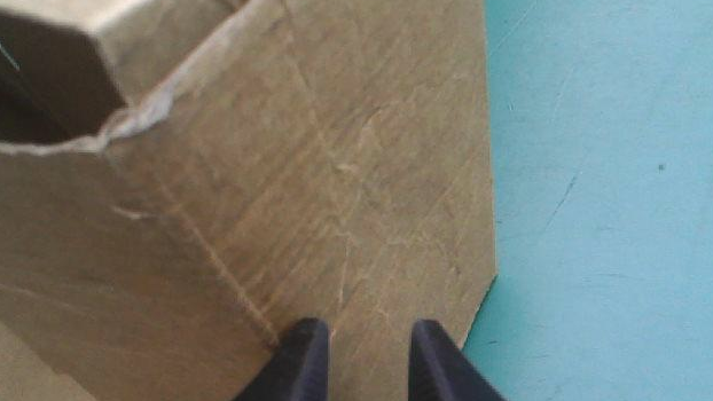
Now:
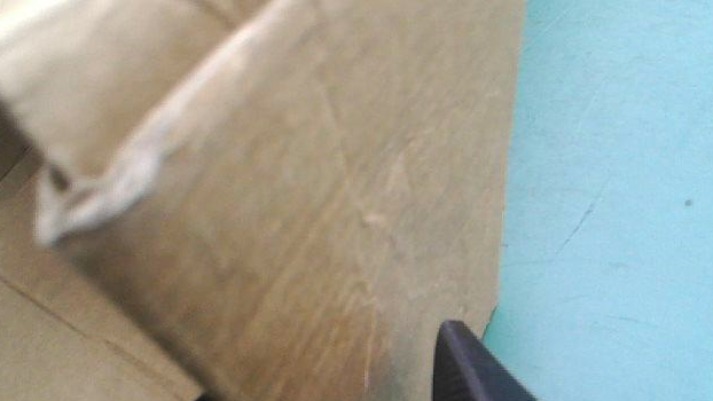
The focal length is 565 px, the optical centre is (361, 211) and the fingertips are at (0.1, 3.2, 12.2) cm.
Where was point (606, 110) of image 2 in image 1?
[578, 93]
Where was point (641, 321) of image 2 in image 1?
[629, 276]
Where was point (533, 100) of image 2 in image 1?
[510, 91]
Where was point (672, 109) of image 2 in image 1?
[637, 86]
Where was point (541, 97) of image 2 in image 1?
[517, 88]
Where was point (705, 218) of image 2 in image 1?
[678, 178]
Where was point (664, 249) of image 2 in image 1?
[644, 210]
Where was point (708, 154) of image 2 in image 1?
[674, 122]
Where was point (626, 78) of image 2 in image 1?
[592, 62]
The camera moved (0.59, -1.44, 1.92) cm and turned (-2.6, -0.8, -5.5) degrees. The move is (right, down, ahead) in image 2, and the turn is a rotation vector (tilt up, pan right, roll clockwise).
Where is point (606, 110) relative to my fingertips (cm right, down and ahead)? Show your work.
Match in image 1: (578, 93)
Lens distortion: small
Corrected for the turn = (578, 93) rotated by (2.6, 0.8, 5.5) degrees = (601, 87)
Shift in y = 87 - 110 = -23 px
Pixels from centre = 87 - 211 = -124 px
Depth = (focal length × move down - pixels from centre × move ahead) / shift = (565 × (-1.44) - (-124) × 1.92) / (-23) = (-813.6 - (-238.08)) / (-23) = -575.52 / (-23) = 25.0 cm
Right of the camera = (x - centre x) × depth / focal length = (606 - 361) × 25.0 / 565 = 10.8 cm
Down from the camera = (y - centre y) × depth / focal length = (110 - 211) × 25.0 / 565 = -4.5 cm
From the fingertips = (right, down, depth) - fingertips = (10.8, -4.5, 25.0) - (0.1, 3.2, 12.2) = (10.7, -7.7, 12.8) cm
Between the fingers? no
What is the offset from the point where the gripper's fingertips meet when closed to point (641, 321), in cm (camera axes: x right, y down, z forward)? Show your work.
Match in image 1: (629, 276)
Lens distortion: small
Corrected for the turn = (629, 276) rotated by (2.6, 0.8, 5.5) degrees = (631, 276)
Shift in y = 276 - 321 = -45 px
Pixels from centre = 276 - 211 = 65 px
Depth = (focal length × move down - pixels from centre × move ahead) / shift = (565 × (-1.44) - 65 × 1.92) / (-45) = (-813.6 - 124.8) / (-45) = -938.4 / (-45) = 20.9 cm
Right of the camera = (x - centre x) × depth / focal length = (641 - 361) × 20.9 / 565 = 10.4 cm
Down from the camera = (y - centre y) × depth / focal length = (321 - 211) × 20.9 / 565 = 4.1 cm
From the fingertips = (right, down, depth) - fingertips = (10.4, 4.1, 20.9) - (0.1, 3.2, 12.2) = (10.3, 0.9, 8.7) cm
Between the fingers? no
